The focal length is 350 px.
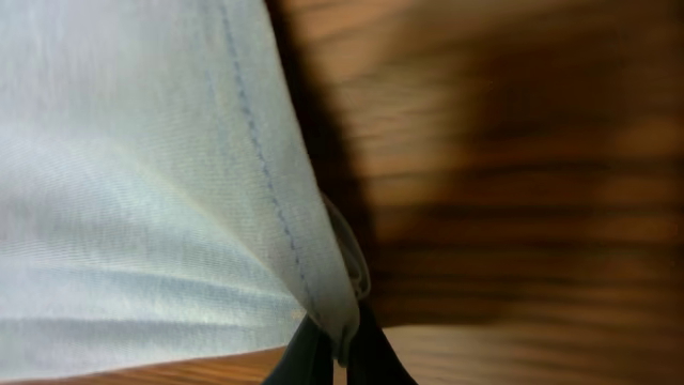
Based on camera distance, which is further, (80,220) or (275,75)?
(80,220)

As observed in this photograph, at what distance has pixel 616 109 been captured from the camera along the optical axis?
0.07 m

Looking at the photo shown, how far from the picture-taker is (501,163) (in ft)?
0.24

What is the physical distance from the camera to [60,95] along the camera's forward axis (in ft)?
0.34

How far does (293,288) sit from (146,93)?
0.222 feet

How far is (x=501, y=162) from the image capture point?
75 mm

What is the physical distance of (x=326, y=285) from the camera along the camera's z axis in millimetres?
92

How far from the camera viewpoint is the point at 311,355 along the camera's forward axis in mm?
62

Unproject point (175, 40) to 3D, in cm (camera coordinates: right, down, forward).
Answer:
(-4.3, -3.9, 9.0)

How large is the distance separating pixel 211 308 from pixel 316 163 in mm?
63

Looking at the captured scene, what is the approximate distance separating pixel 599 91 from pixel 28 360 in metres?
0.24

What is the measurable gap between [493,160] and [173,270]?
101 millimetres

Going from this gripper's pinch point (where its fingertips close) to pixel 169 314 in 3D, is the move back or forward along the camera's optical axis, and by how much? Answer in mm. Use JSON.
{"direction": "forward", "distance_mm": 26}

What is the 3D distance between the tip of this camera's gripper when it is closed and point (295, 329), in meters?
0.02

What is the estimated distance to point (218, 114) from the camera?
0.304ft

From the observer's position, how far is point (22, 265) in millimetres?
138

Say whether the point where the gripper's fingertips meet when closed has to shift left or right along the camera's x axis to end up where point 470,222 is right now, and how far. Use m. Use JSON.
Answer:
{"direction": "right", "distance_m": 0.031}

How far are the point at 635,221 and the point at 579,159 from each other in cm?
1.7

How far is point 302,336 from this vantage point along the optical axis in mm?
70

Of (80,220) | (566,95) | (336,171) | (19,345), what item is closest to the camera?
(566,95)

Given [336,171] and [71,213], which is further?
[71,213]

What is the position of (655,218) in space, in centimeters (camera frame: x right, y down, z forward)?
(6.4, 0.6, 6.9)

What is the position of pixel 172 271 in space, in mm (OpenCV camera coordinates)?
(-54, 26, 113)

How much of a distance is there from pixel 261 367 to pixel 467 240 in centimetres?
8.5

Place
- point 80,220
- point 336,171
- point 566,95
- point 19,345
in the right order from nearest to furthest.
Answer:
point 566,95 < point 336,171 < point 80,220 < point 19,345

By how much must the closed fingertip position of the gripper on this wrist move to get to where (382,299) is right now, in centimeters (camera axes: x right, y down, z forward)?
(1.2, -0.5, 0.1)
